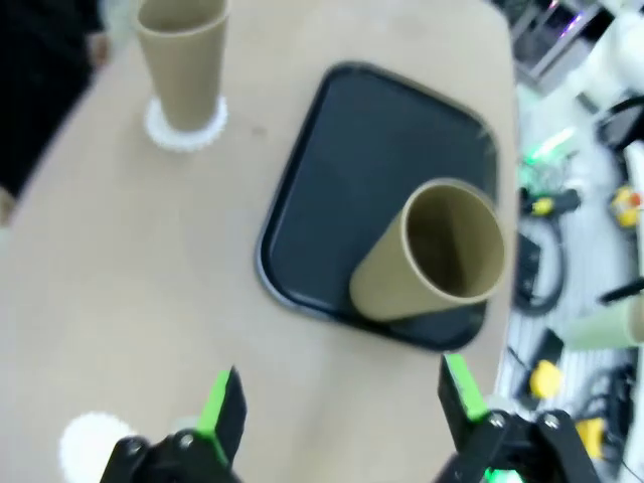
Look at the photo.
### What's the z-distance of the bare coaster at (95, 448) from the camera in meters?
Around 0.266 meters.

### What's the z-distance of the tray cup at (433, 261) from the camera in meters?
Around 0.327 meters.

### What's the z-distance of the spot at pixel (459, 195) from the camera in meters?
Around 0.253 meters.

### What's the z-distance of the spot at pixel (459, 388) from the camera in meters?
Around 0.111 meters.

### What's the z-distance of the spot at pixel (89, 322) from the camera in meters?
Around 0.304 meters.

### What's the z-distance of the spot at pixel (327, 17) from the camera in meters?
Around 0.493 meters.

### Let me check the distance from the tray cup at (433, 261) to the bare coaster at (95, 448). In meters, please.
My estimate is 0.375 meters.

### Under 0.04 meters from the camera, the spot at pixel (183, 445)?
no

